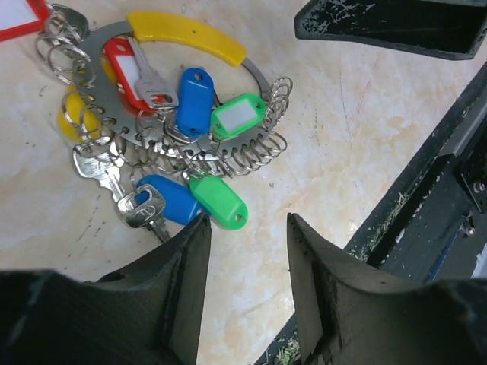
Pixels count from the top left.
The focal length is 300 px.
**right or left: where does the red tag at pixel 119,52 have to go to get to the green tag at pixel 211,192?**
Right

**Moving the gripper 20 cm ahead, are its fingertips carried past the red tag at pixel 119,52?**
Yep

**Please state whether the green tag at pixel 211,192 is down or up from the red tag at pixel 119,52 in the image frame.**
Down

